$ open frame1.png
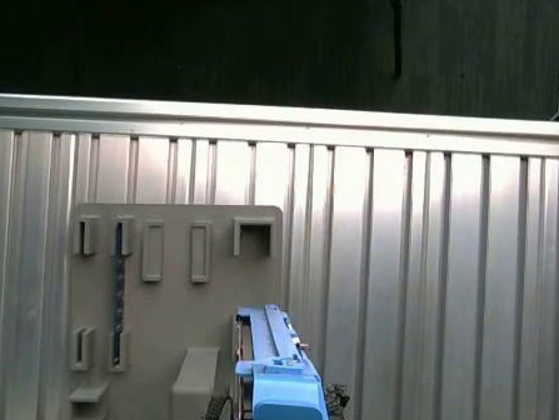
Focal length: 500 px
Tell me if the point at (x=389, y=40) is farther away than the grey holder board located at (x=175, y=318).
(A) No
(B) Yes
B
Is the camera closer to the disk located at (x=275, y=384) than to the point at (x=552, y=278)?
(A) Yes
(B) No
A
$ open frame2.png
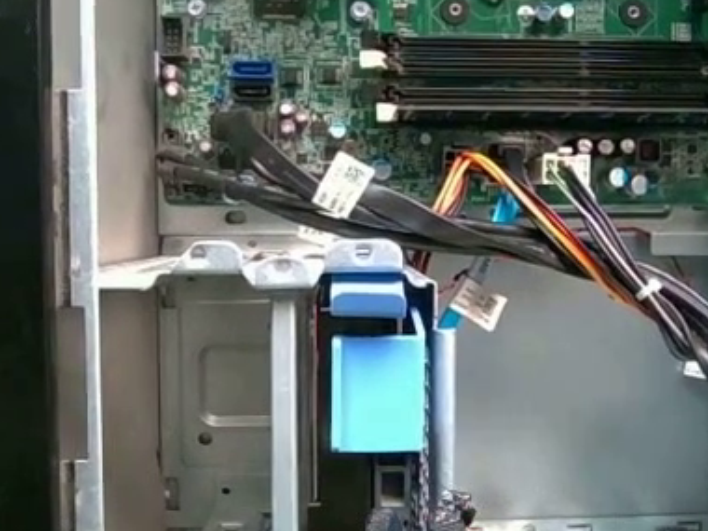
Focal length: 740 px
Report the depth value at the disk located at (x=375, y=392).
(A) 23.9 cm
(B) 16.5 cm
B
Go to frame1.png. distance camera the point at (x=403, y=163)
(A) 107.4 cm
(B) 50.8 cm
B
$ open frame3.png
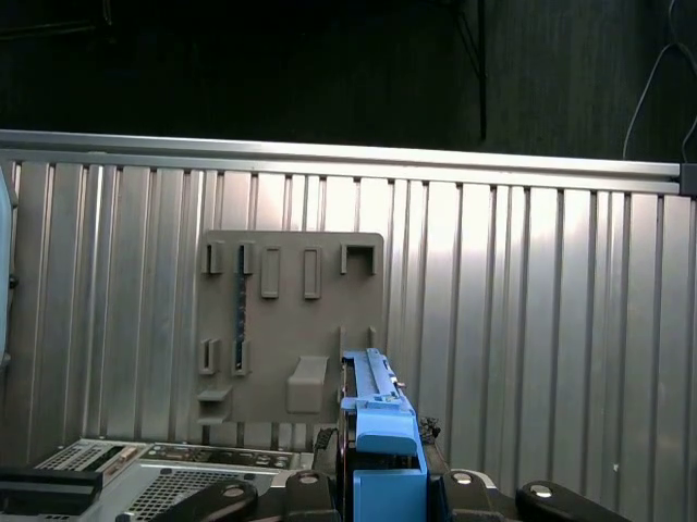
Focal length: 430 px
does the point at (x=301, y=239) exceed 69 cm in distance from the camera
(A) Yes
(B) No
B
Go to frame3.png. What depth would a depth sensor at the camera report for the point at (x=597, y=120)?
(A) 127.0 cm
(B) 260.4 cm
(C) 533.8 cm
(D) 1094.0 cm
A
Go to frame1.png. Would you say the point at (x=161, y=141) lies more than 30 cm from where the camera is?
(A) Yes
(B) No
A
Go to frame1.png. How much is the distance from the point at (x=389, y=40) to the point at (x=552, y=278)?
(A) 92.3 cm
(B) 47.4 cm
A
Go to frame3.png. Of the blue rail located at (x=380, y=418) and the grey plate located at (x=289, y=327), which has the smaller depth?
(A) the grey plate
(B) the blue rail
B
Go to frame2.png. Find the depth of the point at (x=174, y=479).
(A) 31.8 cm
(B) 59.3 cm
A
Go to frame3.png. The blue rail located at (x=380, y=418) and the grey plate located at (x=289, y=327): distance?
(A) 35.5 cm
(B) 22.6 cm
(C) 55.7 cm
A
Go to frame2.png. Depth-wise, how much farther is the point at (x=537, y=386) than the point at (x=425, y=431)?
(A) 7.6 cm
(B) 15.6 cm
B
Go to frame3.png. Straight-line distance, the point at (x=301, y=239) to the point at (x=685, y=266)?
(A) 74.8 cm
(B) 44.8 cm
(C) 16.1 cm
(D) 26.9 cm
B
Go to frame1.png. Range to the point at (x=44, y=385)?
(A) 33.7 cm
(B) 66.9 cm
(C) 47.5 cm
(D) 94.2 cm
C
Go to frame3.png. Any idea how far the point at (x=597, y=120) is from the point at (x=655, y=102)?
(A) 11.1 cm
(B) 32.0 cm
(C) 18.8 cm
C
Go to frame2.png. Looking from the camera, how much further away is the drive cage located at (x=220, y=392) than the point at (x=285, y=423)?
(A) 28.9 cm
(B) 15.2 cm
B
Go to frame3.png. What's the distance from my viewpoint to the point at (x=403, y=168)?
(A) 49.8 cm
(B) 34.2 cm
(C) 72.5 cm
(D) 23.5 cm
A
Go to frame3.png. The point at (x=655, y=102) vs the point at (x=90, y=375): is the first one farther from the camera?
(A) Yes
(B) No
A
